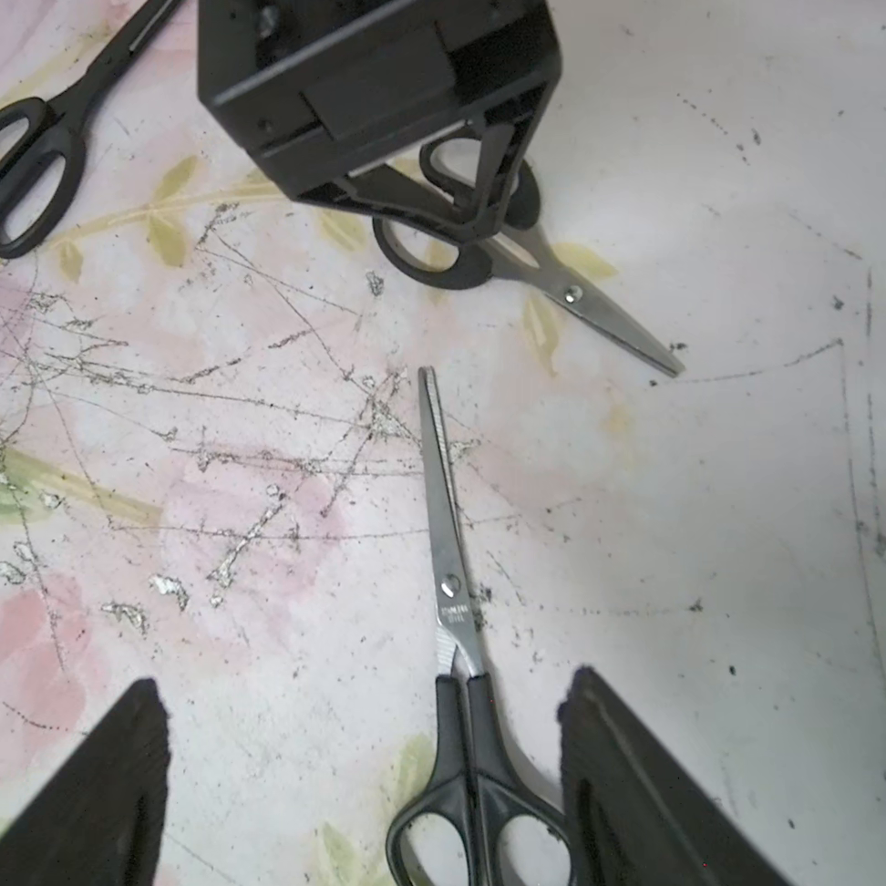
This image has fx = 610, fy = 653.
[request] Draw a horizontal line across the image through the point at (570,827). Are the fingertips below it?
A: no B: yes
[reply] A
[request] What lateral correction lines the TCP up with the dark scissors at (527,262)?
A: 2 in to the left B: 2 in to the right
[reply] B
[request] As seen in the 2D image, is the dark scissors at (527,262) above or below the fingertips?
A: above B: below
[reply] A
